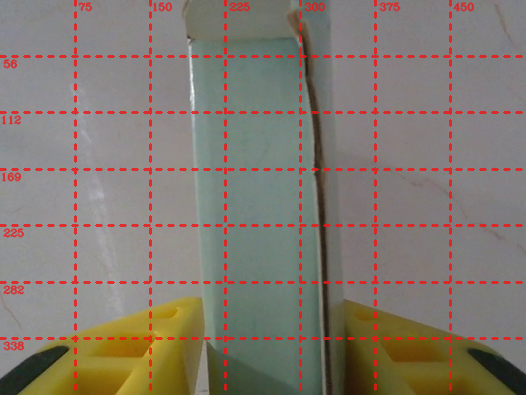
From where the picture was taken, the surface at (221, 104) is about 6.7 cm away.
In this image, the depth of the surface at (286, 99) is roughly 6.6 cm.
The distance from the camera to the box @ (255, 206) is 6.8 cm.
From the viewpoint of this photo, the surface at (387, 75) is 20.2 cm away.
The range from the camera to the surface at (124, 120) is 19.9 cm.
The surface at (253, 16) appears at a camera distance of 6.4 cm.
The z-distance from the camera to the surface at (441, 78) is 20.3 cm.
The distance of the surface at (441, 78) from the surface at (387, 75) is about 3.5 cm.
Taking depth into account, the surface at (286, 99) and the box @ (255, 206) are 2.3 cm apart.
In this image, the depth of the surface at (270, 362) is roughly 6.8 cm.
